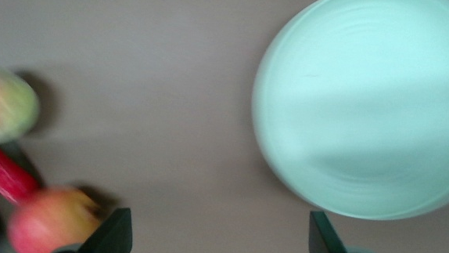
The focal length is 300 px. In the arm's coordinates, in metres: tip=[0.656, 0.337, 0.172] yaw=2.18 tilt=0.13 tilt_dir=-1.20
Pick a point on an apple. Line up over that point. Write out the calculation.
Apple: pixel (46, 230)
Spot straight below the gripper: (251, 146)
Offset right in the picture ≈ -0.205 m
Offset up in the picture ≈ -0.077 m
Picture right, in the arm's axes = (cos(yaw), sin(yaw)) = (cos(2.18), sin(2.18)) = (-0.572, 0.820)
Picture up, in the arm's axes = (-sin(yaw), cos(yaw)) = (-0.820, -0.572)
Move = offset right × picture right + offset up × picture up = -0.205 × (-0.572, 0.820) + (-0.077) × (-0.820, -0.572) = (0.180, -0.124) m
Goal = tip + move = (0.656, 0.337) + (0.180, -0.124) = (0.836, 0.213) m
Distance to move = √(0.180² + (-0.124)²) = 0.219 m
Lined up already (within 0.02 m)? 0.219 ≥ 0.02, so no
